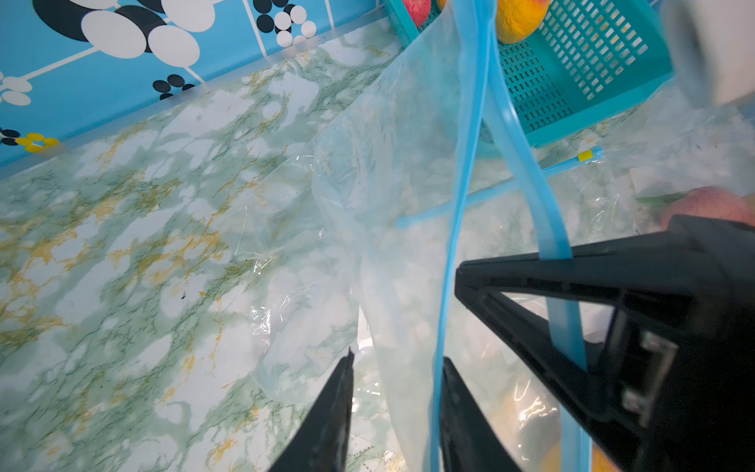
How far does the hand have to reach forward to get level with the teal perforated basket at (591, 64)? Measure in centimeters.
34.3cm

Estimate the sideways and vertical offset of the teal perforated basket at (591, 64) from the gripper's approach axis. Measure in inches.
right 10.6in / up 4.1in

